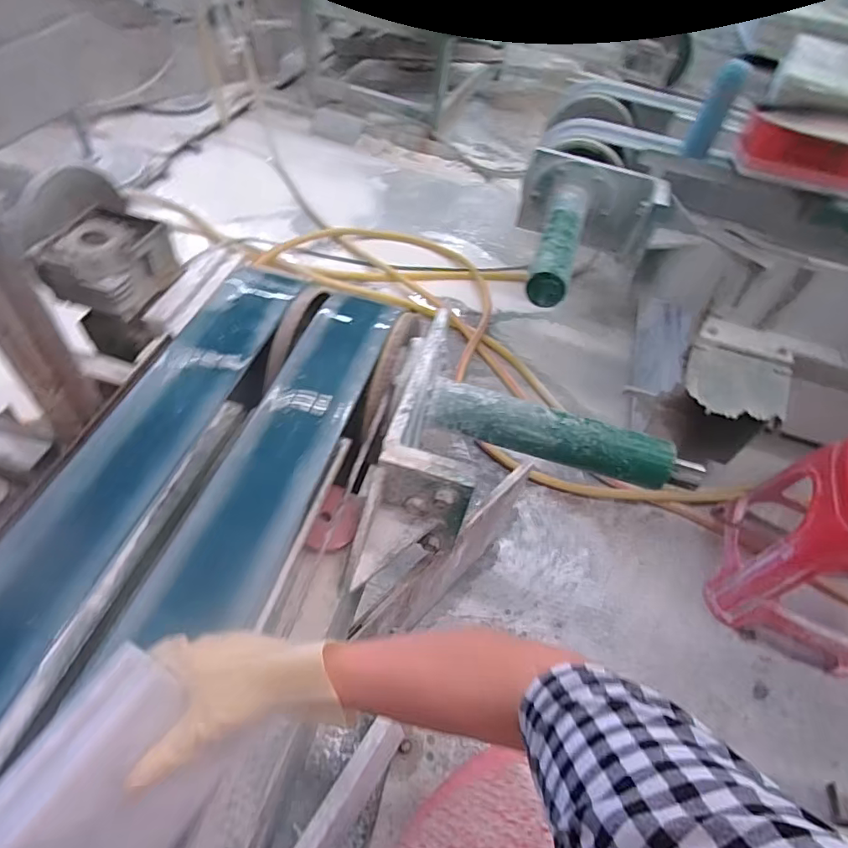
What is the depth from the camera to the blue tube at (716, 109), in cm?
118.6
